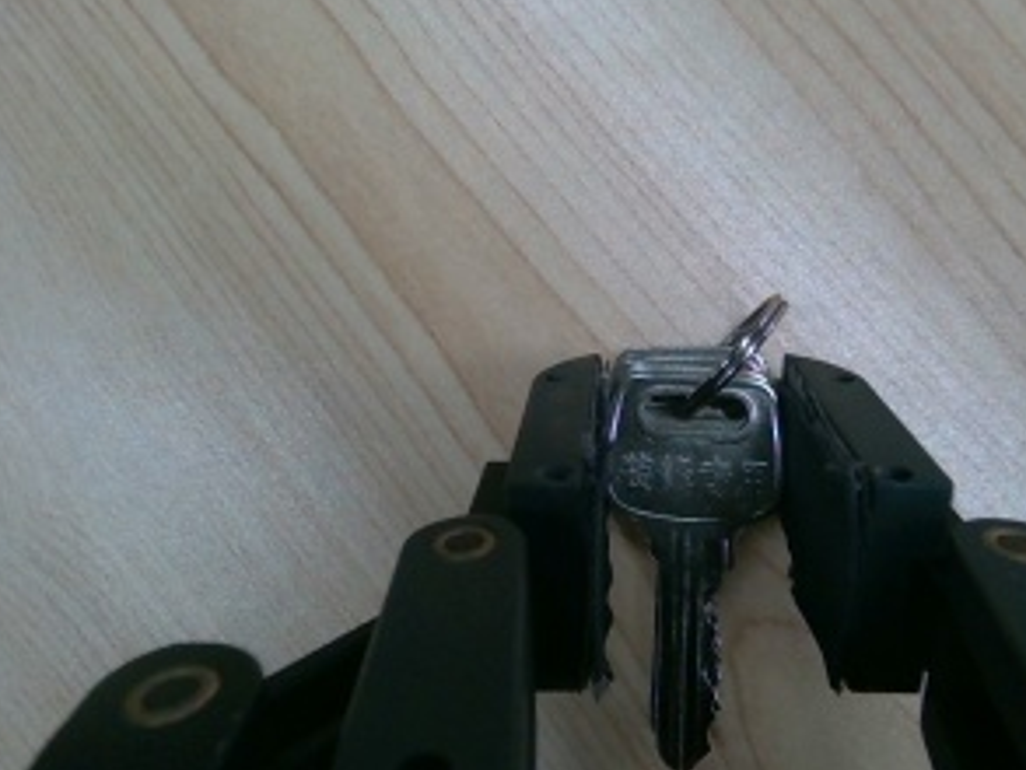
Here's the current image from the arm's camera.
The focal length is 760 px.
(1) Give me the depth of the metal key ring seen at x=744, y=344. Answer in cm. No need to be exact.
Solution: approx. 11 cm
